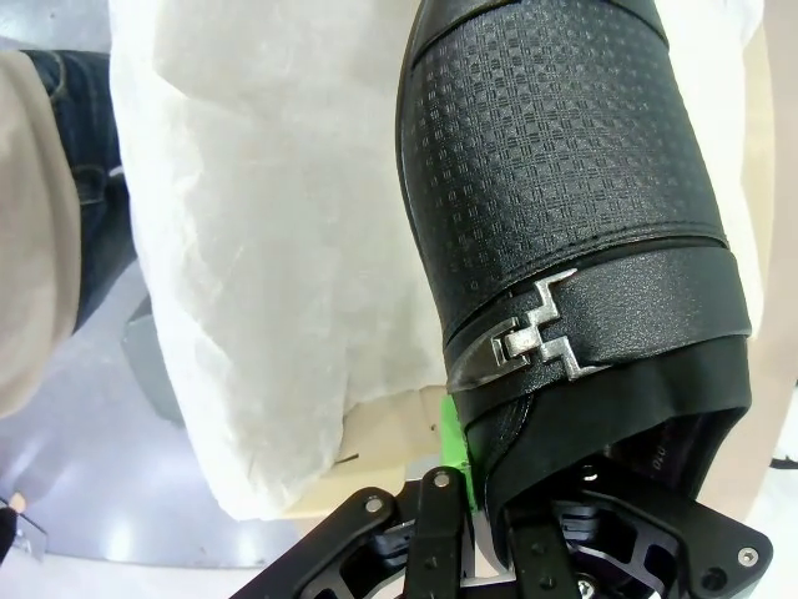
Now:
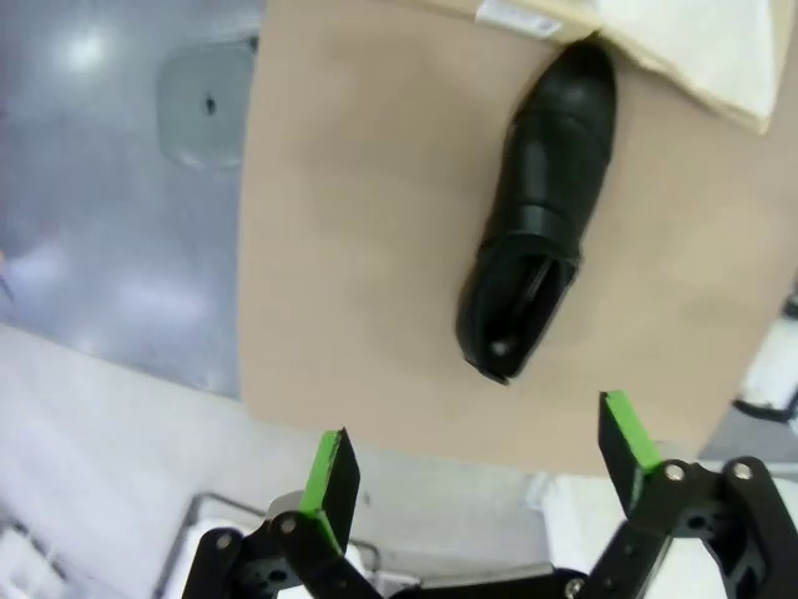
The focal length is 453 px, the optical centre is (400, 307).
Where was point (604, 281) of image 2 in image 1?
hidden
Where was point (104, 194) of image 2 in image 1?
[100, 426]
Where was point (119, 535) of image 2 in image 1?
out of view
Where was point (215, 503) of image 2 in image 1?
out of view
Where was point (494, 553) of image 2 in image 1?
out of view
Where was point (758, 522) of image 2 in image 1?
on the gripper
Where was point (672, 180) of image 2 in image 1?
hidden
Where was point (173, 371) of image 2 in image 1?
[227, 559]
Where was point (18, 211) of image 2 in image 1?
[21, 454]
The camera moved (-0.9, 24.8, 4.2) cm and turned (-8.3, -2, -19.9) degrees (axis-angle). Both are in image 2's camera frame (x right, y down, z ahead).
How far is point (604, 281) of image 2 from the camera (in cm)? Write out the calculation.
In image 1: hidden, so can't triangulate
Depth ≈ 40.3 cm
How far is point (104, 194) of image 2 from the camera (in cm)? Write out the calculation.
In image 1: (100, 426)
Lens distortion: too large to triangulate
Depth ≈ 131.5 cm
